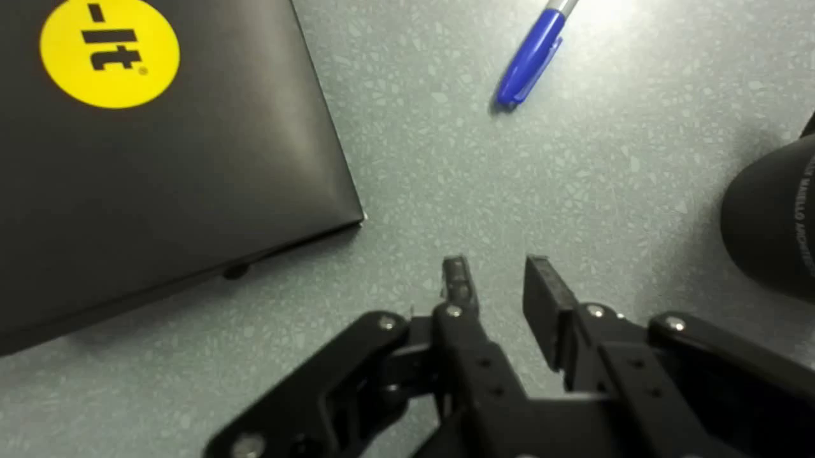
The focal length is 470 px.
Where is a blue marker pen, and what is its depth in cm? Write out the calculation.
Position in the image: (542, 43)
Edge pixels: (522, 42), (550, 59)
Apparent size = sqrt((550 - 522)^2 + (59 - 42)^2) = 33 px
Real size: about 1.7 cm
Depth = focal length * real size / apparent size = 470 * 1.7 / 33 = 24.2 cm
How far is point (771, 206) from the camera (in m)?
0.194
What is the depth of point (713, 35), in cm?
24.3
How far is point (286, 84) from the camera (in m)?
0.213
